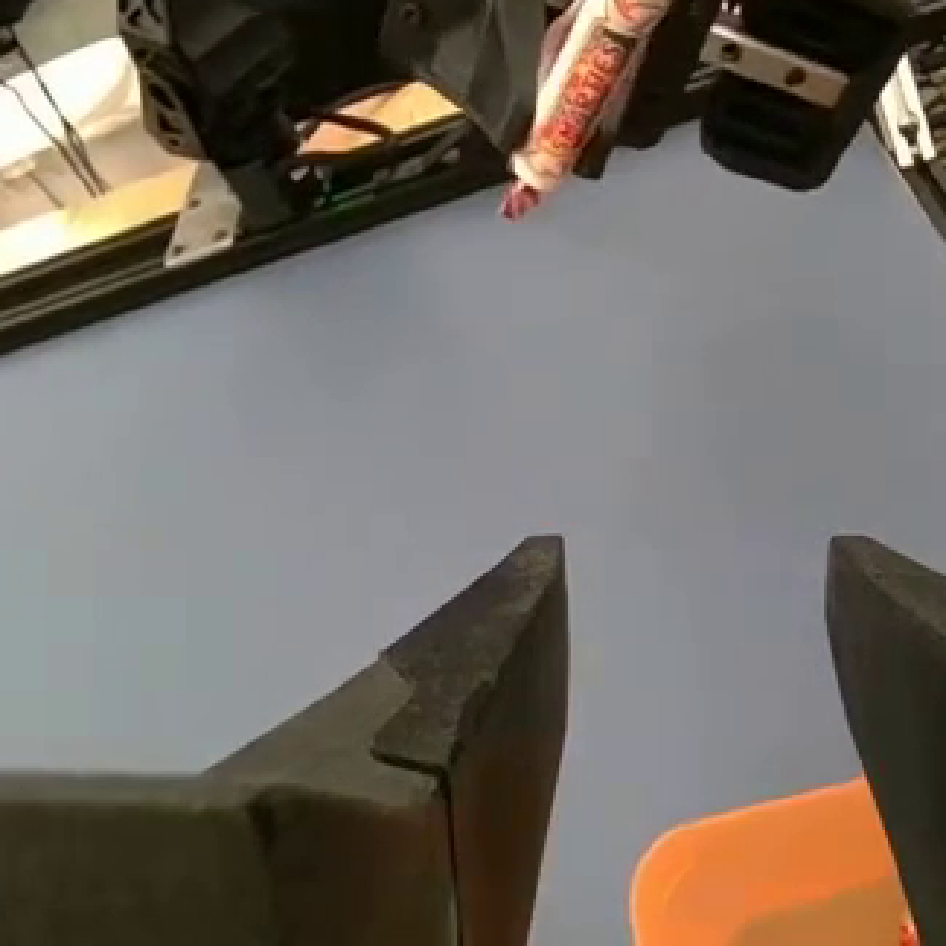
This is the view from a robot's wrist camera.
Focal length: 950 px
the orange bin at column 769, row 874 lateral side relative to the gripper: right
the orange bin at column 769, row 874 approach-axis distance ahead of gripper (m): 0.106
